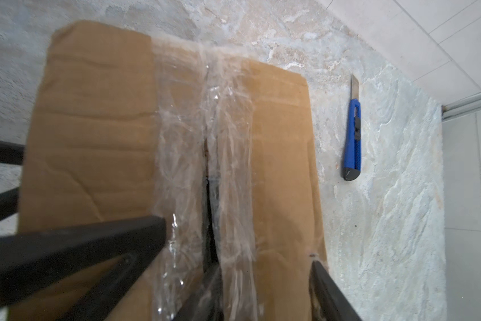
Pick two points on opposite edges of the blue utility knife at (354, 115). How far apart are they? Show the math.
Physical size ≈ 20.5 cm
Edge pixels: (351, 180), (357, 79)
Size in pixels = √((357 - 351)² + (180 - 79)²) = 101 px
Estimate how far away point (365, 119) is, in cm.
39.6
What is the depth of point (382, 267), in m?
0.346
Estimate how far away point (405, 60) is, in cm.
48.7
